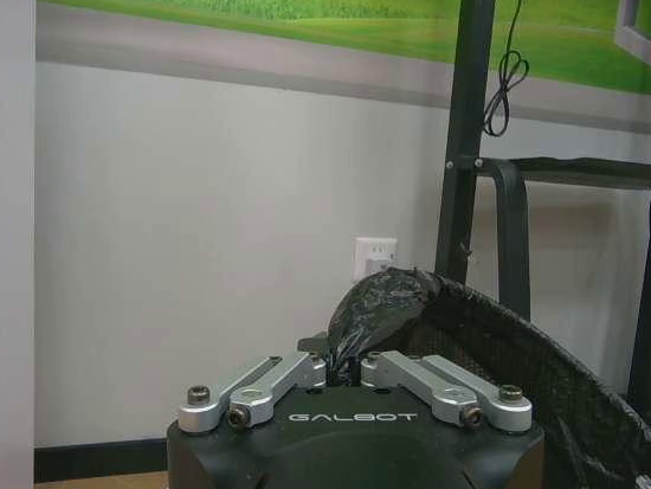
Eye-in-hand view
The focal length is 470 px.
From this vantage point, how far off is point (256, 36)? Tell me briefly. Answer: Point (256, 36) lies at roughly 785 mm from the camera.
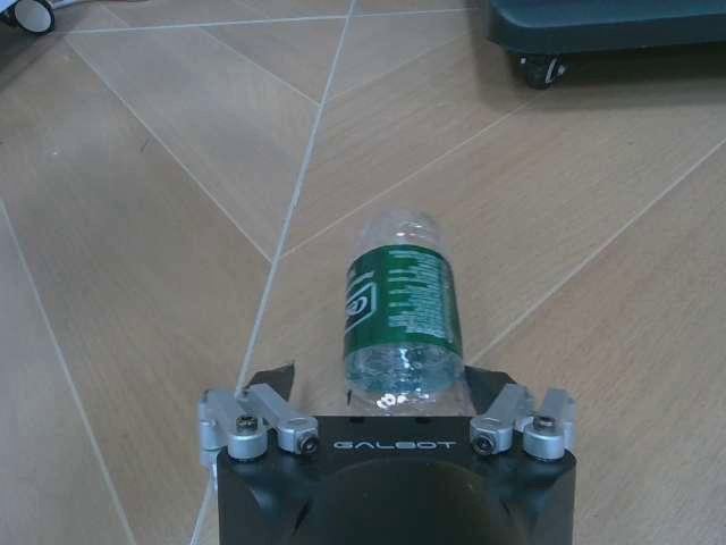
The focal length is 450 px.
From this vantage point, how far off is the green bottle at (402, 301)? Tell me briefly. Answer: The green bottle at (402, 301) lies at roughly 210 mm from the camera.
